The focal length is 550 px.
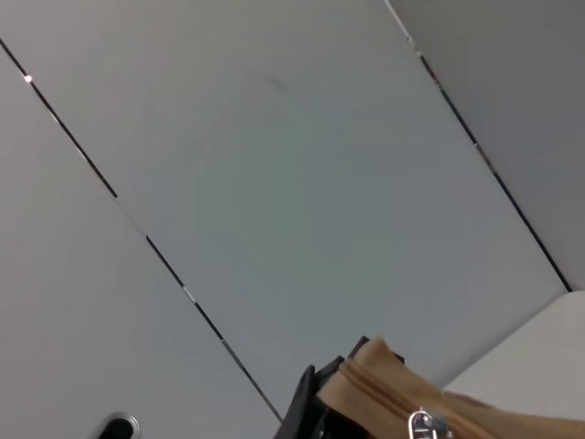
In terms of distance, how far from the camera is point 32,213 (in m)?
0.590

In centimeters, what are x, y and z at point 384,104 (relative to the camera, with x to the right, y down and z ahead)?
(10.3, -14.0, 66.6)

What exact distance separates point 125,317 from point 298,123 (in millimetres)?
295

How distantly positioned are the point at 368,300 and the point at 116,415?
32.0cm

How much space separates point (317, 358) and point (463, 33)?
40.9 centimetres

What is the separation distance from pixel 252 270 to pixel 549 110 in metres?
0.365

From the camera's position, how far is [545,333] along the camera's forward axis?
2.261 ft

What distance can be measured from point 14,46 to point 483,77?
0.500 metres

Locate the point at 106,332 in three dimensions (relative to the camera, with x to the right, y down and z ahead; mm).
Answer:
(-214, 124, 620)

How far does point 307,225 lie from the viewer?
65.7cm

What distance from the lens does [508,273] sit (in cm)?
71.8

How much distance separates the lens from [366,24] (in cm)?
65.4

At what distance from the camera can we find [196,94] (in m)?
0.616

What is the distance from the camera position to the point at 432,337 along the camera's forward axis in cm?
70.4

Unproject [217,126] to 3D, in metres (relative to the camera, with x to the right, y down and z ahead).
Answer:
(-0.092, -0.106, 0.624)

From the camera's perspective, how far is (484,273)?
71.2cm

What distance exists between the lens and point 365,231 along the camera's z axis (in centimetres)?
67.4

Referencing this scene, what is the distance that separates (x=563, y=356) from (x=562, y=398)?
0.070 meters
